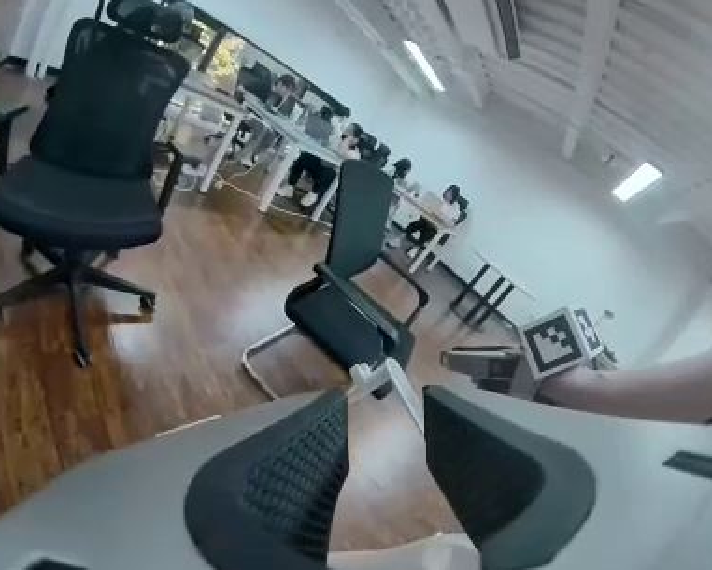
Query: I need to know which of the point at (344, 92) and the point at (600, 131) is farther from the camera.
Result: The point at (344, 92)
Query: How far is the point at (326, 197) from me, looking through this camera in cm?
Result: 294 cm
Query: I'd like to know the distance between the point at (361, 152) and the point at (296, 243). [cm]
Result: 151 cm
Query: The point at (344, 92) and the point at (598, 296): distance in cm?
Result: 535 cm
